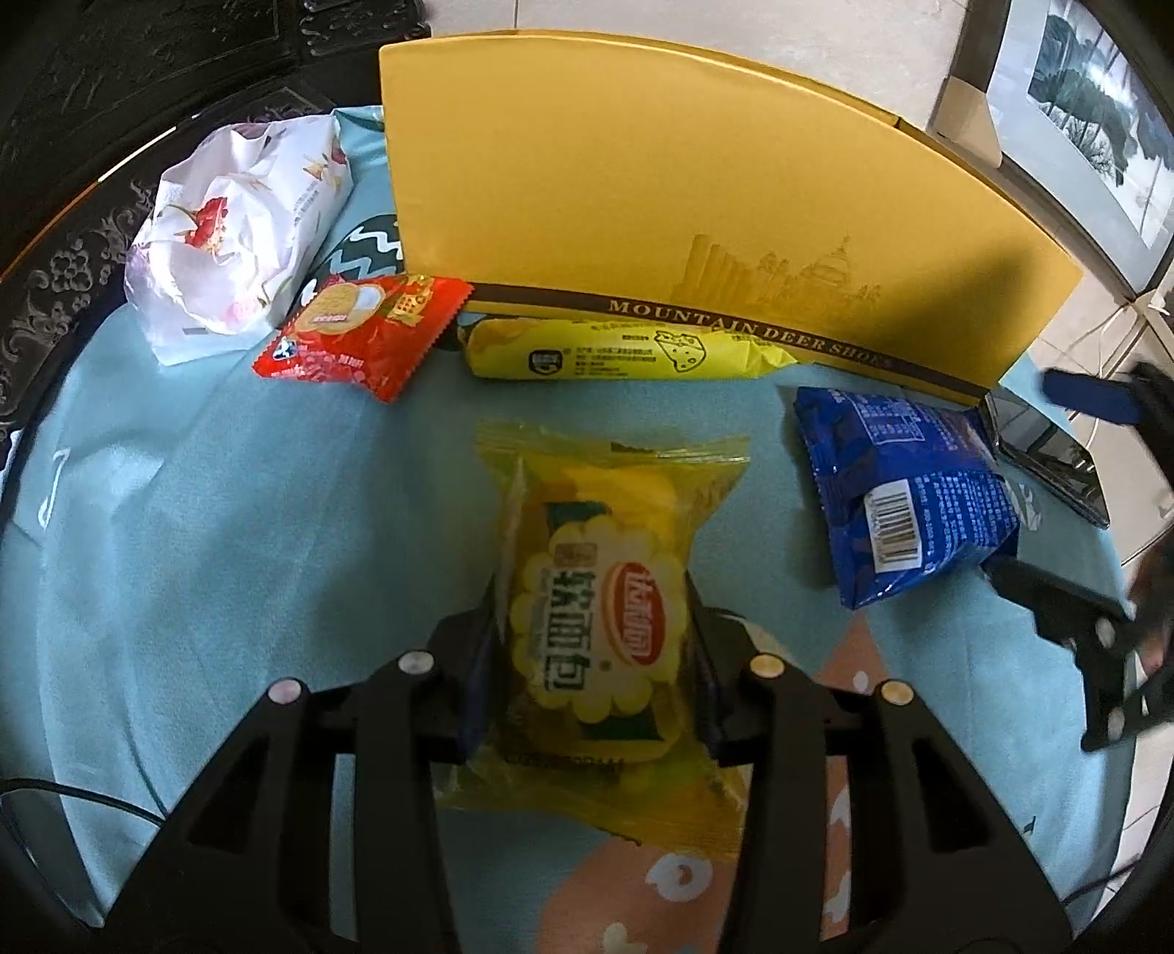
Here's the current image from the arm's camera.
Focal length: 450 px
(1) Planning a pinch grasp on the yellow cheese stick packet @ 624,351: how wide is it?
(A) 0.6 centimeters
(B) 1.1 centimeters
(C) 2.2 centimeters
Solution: C
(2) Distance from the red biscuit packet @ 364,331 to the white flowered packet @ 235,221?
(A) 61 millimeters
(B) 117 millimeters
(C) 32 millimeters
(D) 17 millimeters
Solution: B
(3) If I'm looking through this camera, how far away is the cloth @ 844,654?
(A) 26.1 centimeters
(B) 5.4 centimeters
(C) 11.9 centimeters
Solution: C
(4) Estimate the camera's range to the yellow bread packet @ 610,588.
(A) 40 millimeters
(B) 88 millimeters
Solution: B
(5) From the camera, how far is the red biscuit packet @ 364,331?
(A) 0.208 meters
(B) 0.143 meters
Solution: B
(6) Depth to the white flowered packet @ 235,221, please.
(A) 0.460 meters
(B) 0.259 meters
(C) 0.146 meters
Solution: C
